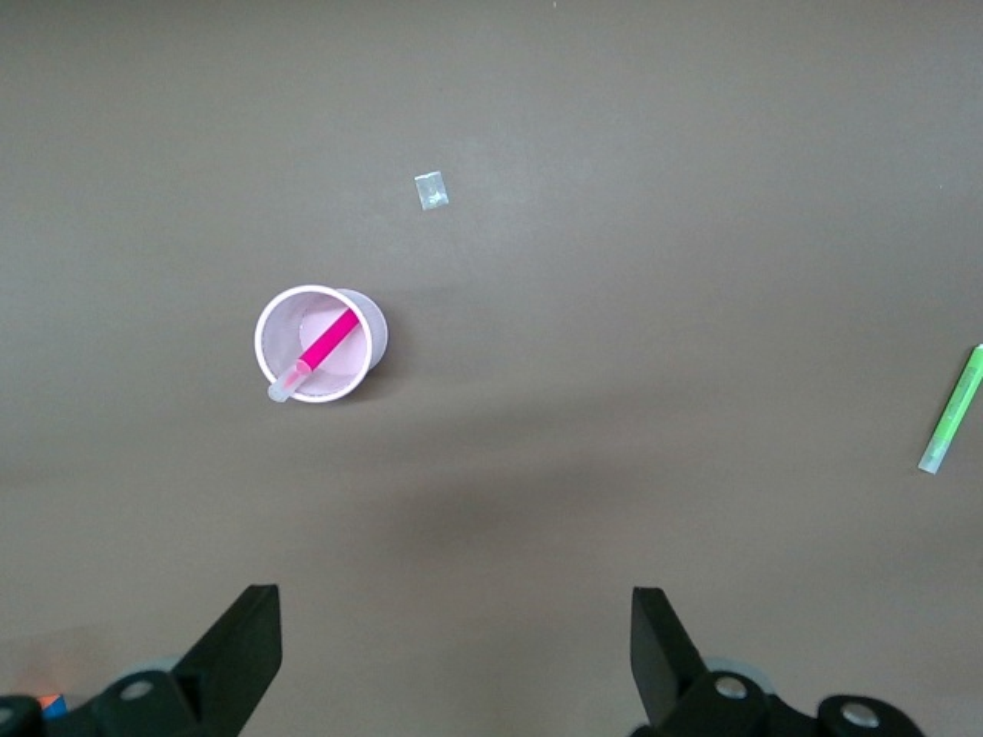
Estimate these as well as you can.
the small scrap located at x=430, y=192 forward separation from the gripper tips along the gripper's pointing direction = 37.0 centimeters.
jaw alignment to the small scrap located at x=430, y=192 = Left: 4.7 centimeters, then up: 18.9 centimeters.
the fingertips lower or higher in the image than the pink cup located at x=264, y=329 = Lower.
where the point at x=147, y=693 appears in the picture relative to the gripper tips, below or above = Below.
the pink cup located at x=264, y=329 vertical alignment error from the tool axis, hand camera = Up: 7.1 centimeters.
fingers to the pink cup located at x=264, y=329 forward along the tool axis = 30.2 centimeters.
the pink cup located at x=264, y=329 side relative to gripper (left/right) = Left.
